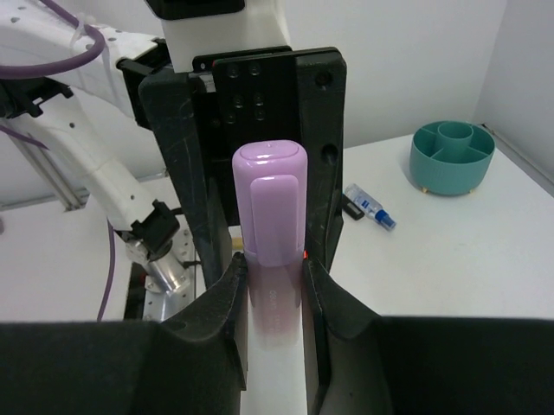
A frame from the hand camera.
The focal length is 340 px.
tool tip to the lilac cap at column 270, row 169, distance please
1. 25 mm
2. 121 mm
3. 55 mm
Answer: 3
